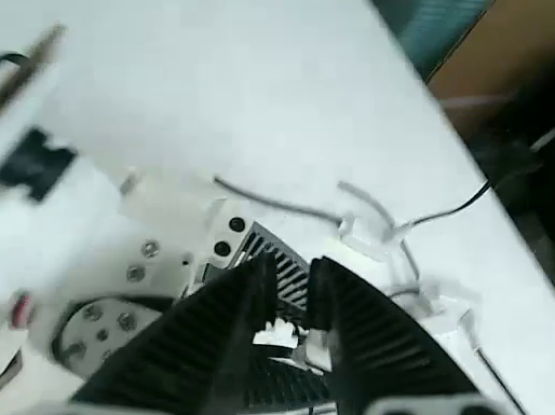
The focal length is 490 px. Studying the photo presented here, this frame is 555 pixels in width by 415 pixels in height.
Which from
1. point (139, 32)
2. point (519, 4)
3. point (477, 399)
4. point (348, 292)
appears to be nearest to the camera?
point (477, 399)

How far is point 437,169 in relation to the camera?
0.540 meters

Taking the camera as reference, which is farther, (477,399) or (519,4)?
(519,4)

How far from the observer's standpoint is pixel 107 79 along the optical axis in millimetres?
450

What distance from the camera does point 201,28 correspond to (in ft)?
1.705

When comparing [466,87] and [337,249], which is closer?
[337,249]

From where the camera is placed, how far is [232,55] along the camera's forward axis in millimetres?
517

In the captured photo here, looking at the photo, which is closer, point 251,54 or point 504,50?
point 251,54

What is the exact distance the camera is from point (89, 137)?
41.7cm

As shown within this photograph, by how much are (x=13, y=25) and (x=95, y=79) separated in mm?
83

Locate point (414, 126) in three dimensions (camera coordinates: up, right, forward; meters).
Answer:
(0.095, 0.160, 0.561)

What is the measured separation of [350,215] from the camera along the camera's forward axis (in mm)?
467

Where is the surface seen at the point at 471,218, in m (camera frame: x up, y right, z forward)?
(-0.012, 0.212, 0.520)

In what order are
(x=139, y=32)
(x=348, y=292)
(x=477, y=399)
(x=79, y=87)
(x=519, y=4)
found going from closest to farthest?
(x=477, y=399), (x=348, y=292), (x=79, y=87), (x=139, y=32), (x=519, y=4)

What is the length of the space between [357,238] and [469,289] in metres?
0.126

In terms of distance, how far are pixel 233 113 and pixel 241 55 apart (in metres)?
0.081

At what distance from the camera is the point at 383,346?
9.2 cm

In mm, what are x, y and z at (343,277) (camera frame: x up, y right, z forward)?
(-17, 16, 115)

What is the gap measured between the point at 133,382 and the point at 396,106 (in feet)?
1.738

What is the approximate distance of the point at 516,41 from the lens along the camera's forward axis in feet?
3.922

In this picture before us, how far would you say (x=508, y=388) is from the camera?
1.425 feet

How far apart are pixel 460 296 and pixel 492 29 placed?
0.923 metres

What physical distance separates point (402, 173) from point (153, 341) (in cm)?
45.5
